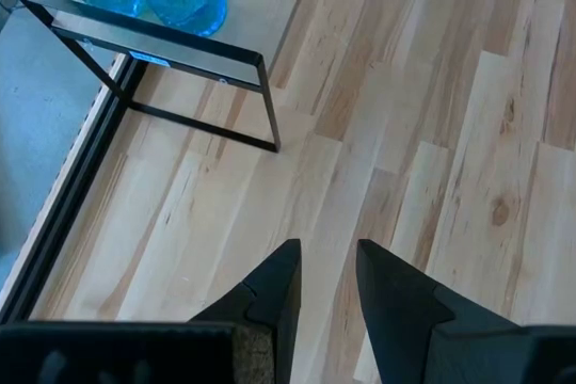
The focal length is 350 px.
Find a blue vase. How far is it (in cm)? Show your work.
Position in the image: (196, 16)
Opposite edges: (158, 18), (224, 18)
Apparent size = 224 - 158 = 66 px
Physical size: about 5.3 cm
Depth = focal length * physical size / apparent size = 350 * 5.3 / 66 = 28.1 cm
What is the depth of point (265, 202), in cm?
40.6
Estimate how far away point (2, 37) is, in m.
1.47
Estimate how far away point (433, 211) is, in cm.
39.7
